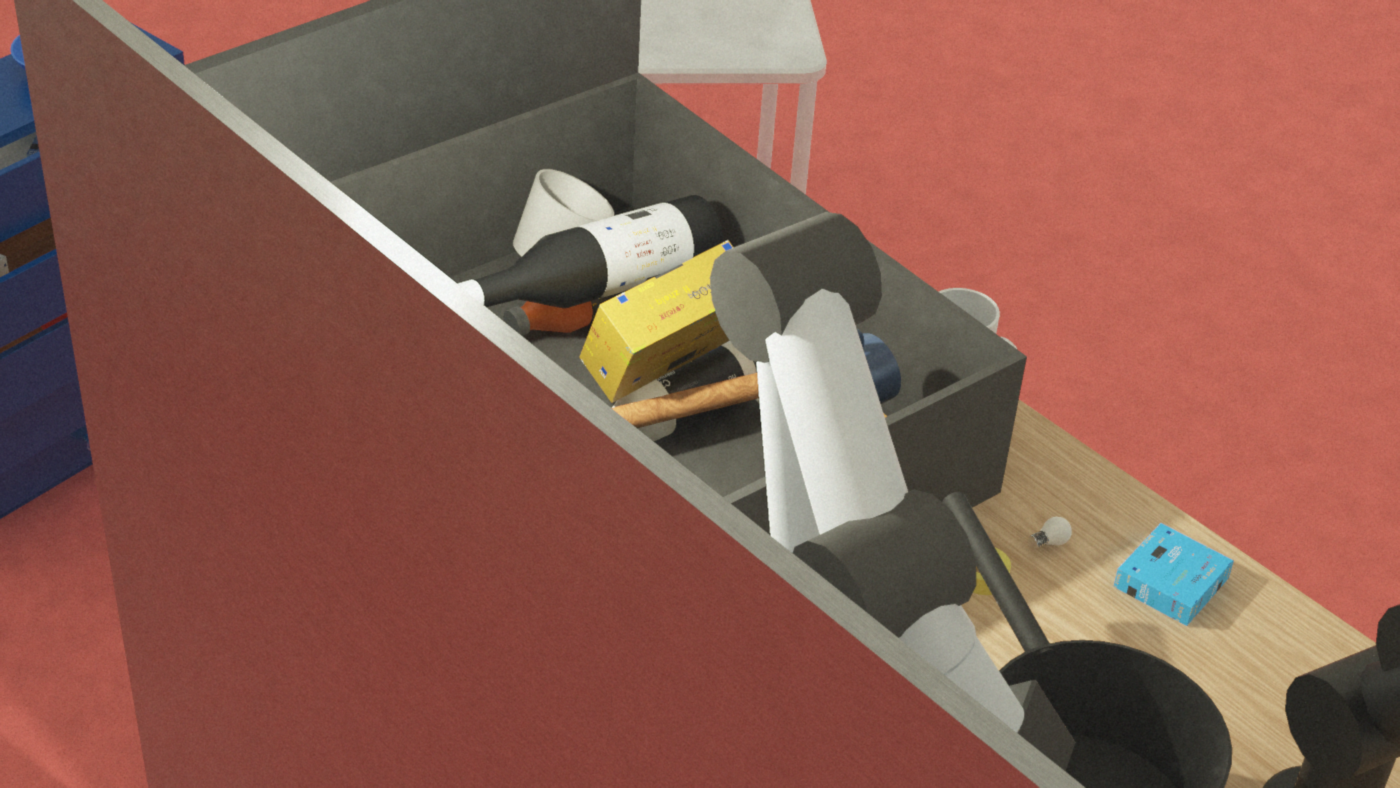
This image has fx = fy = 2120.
Q: Depth reading at the bulb at x=1051, y=533 in m? A rough figure will do. Use a full sentence.
A: The z-distance from the camera to the bulb at x=1051, y=533 is 2.0m.
Q: Which one is deeper in the image, the box at x=654, y=327 or the surface at x=640, y=202? Use a full sentence.
A: In terms of distance to the camera, between the surface at x=640, y=202 and the box at x=654, y=327 the larger belongs to the surface at x=640, y=202.
Q: Out of the surface at x=635, y=340 and the surface at x=1145, y=57, which one is the farther away? Use a full sentence.
A: Ranking the surface at x=635, y=340 and the surface at x=1145, y=57 by depth, the farther comes out as the surface at x=1145, y=57.
